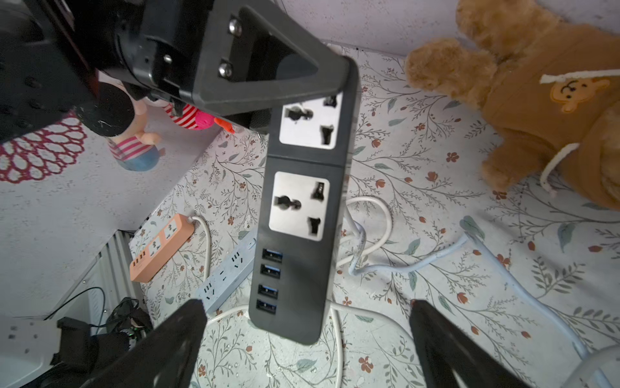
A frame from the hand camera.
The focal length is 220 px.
The z-distance from the camera to the power strip @ (302,201) is 13 cm.
